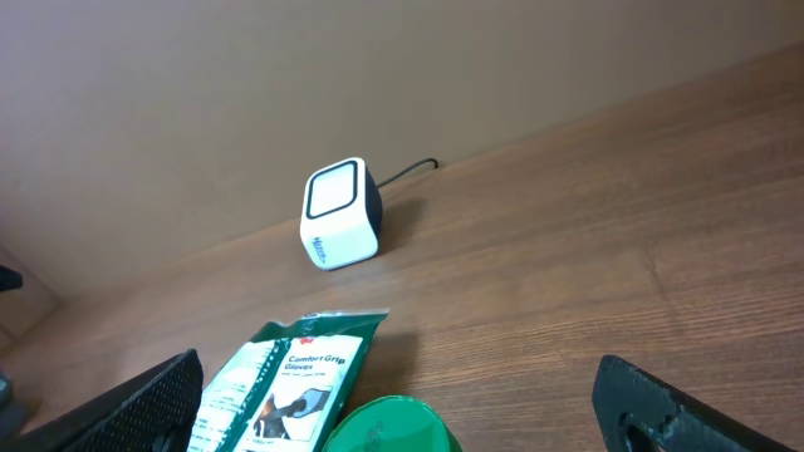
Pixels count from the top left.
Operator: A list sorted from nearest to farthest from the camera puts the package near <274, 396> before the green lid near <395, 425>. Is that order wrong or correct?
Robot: wrong
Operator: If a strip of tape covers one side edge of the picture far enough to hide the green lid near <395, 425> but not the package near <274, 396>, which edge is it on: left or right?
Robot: right
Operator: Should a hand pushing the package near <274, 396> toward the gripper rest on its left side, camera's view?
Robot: yes
